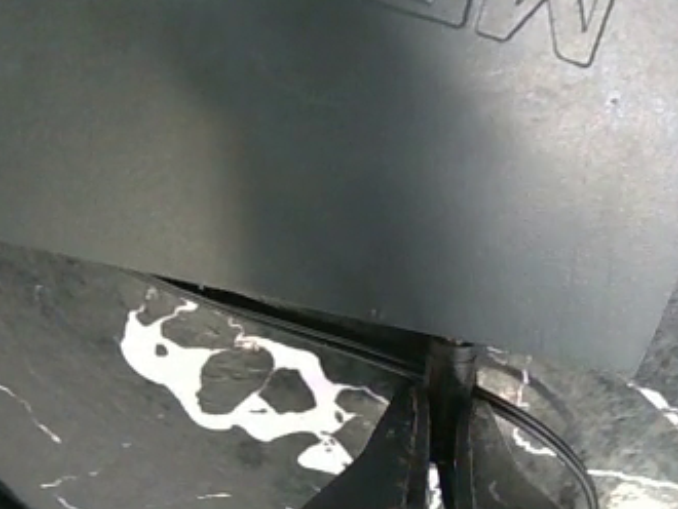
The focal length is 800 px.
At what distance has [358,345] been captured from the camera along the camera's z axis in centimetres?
14.8

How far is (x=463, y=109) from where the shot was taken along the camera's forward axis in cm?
10.5

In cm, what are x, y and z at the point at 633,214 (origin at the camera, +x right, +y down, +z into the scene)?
(4.2, -0.6, 11.0)

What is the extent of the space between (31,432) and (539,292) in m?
0.101

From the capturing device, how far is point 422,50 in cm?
10.2

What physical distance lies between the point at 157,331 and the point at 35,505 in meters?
0.048

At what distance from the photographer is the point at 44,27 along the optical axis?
4.02 inches

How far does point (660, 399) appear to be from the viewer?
0.497 ft

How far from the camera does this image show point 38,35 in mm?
103

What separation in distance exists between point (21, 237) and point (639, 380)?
110 millimetres

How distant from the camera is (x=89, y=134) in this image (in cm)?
10.7

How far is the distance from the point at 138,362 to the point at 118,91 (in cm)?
6.2

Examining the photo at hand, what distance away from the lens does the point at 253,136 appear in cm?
10.7

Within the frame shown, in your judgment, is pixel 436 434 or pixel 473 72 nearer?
pixel 473 72

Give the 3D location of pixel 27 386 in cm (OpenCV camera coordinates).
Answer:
(-5.6, 2.5, 15.5)

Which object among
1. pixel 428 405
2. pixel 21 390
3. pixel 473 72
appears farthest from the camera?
pixel 21 390

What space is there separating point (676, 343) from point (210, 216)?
0.092 metres

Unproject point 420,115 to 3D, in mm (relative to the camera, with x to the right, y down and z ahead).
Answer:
(11, -18, 105)

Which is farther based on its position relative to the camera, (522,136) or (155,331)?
(155,331)

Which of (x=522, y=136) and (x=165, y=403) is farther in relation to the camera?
(x=165, y=403)

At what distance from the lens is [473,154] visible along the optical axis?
10.7 cm

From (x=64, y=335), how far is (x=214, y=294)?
0.093 feet

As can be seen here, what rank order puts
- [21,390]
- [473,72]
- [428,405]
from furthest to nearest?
[21,390]
[428,405]
[473,72]
